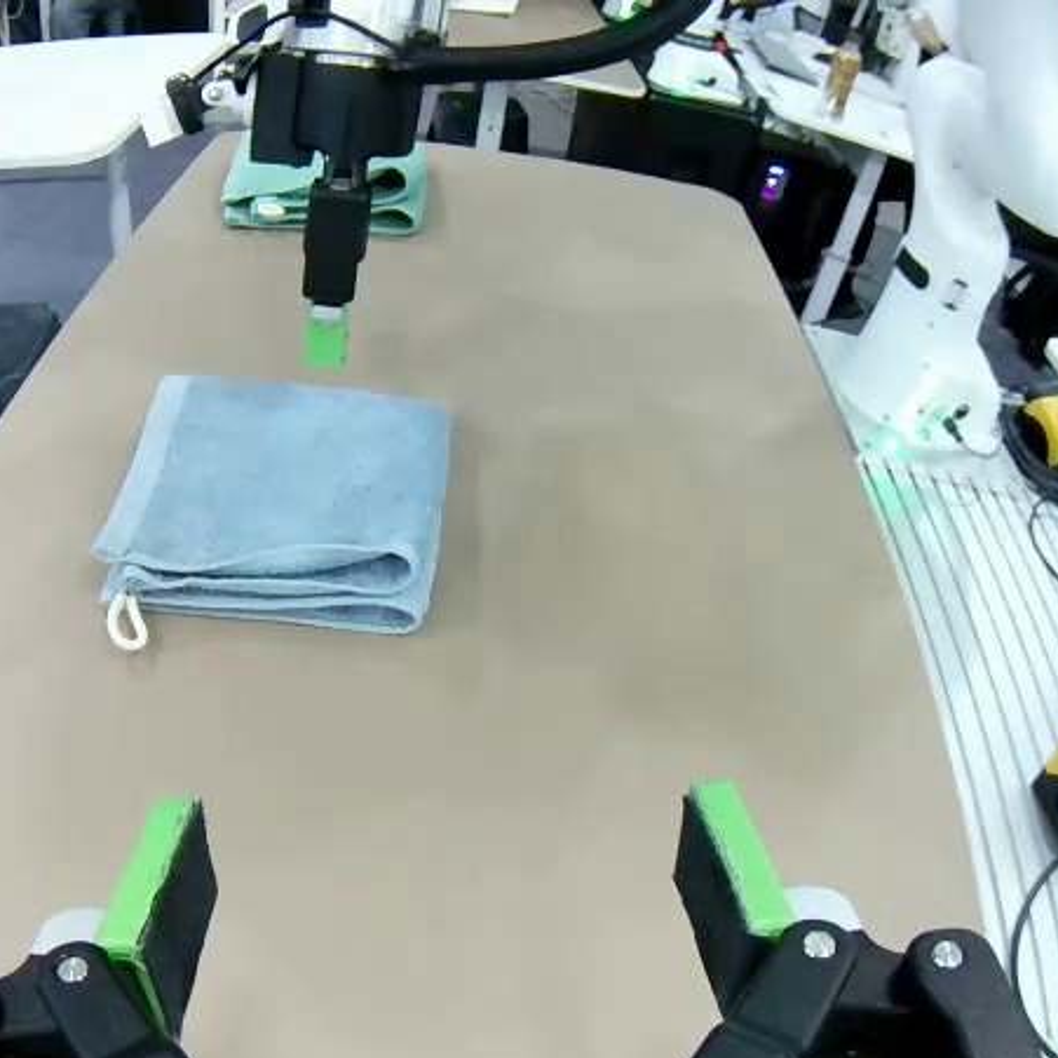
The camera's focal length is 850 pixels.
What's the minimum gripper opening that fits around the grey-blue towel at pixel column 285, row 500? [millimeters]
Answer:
188 millimeters
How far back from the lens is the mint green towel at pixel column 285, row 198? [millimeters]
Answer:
701 millimeters
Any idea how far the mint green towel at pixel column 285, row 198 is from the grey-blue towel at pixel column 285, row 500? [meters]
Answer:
0.372 meters
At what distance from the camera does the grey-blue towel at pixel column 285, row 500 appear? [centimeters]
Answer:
48.0 centimeters
